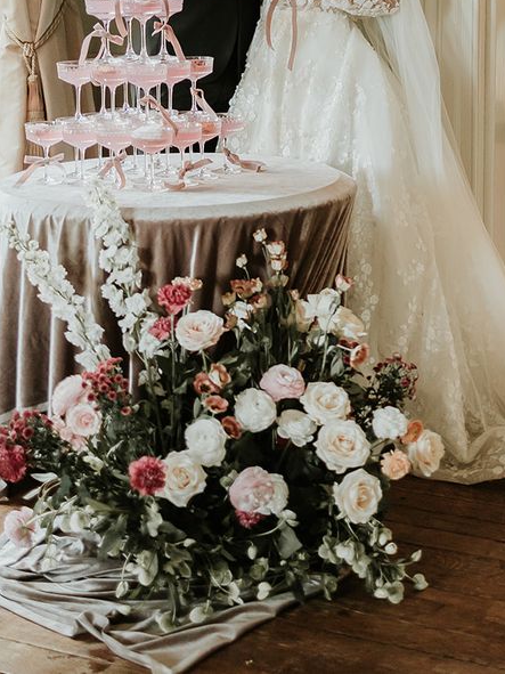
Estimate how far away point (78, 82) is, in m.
3.012
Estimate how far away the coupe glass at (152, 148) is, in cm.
291.8
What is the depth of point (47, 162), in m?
3.021
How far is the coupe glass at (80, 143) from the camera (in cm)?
299.4
